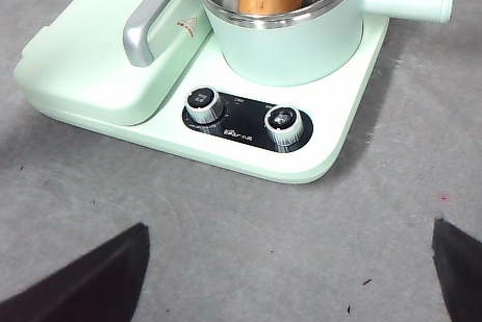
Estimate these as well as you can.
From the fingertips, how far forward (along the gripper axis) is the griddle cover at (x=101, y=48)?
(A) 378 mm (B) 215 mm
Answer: (A)
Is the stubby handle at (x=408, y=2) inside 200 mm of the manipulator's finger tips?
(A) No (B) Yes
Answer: (A)
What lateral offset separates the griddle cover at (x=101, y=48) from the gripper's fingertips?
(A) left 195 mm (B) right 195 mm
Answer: (A)
